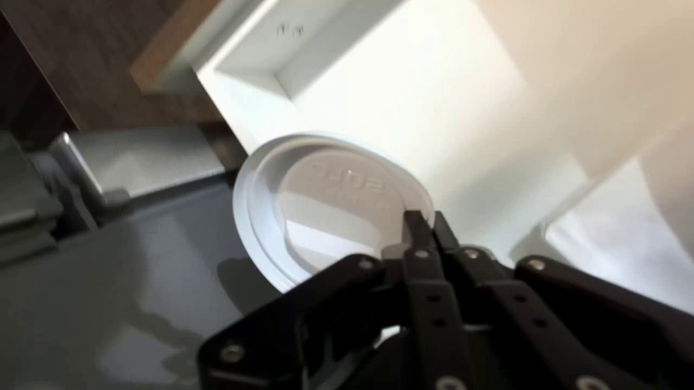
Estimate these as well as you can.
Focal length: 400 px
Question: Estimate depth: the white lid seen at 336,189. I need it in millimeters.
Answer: 190 mm.

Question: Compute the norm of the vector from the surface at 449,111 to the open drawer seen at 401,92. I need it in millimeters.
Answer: 39 mm.

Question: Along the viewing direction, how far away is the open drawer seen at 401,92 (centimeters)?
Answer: 29.9 cm.

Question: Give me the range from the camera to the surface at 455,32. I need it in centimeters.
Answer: 27.7 cm.

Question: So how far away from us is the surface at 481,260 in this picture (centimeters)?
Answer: 12.4 cm.

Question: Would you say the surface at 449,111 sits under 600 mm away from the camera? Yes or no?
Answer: Yes.

